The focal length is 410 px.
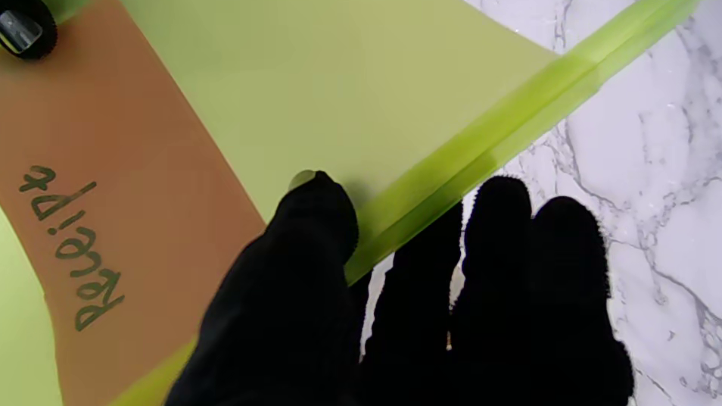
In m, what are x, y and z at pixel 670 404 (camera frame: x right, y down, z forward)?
(0.200, 0.130, 0.253)

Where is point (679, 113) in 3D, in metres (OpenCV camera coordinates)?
(0.136, -0.038, 0.172)

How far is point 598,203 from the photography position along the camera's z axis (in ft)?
0.79

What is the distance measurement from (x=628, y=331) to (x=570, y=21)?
0.654 feet

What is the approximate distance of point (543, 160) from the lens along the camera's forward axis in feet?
0.90

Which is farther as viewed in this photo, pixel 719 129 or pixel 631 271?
pixel 631 271

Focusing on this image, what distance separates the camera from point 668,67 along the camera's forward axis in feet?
0.55

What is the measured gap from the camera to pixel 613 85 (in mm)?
197

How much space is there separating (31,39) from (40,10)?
0.043 feet

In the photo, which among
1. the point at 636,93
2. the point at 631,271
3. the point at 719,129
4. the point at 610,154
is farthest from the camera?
the point at 631,271

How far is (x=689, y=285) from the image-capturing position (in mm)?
203

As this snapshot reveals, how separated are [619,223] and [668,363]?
0.10 meters

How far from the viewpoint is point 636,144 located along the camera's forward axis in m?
0.20

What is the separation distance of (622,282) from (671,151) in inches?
4.01

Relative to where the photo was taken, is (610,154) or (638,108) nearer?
(638,108)

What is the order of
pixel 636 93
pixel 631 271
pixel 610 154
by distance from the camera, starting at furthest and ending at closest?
pixel 631 271, pixel 610 154, pixel 636 93

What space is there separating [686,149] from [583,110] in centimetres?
5.8

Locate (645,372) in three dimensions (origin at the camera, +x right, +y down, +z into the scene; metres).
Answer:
(0.191, 0.114, 0.265)

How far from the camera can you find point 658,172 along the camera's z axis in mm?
193

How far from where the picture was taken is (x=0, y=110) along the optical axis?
176 millimetres

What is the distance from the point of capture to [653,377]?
10.20 inches

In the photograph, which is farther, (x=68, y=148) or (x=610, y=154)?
(x=610, y=154)

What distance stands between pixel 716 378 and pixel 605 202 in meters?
0.11
